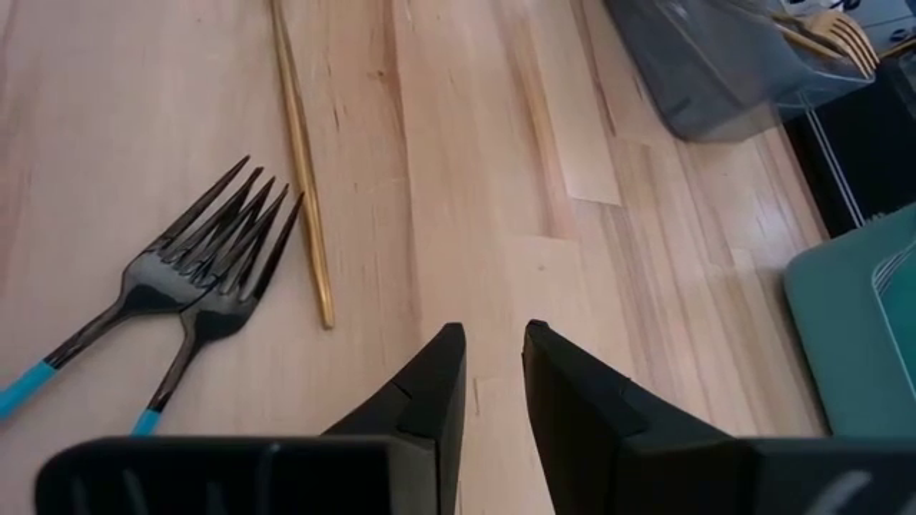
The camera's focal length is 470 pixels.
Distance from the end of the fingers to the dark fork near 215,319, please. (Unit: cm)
9.3 cm.
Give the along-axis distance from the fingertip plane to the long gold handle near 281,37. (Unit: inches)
4.8 in.
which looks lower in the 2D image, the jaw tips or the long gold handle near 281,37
The jaw tips.
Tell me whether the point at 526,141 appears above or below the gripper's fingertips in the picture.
Above.
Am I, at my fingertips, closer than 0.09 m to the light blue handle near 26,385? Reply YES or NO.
NO.
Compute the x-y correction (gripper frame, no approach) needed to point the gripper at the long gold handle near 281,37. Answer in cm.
8.6 cm left, then 7.6 cm up.
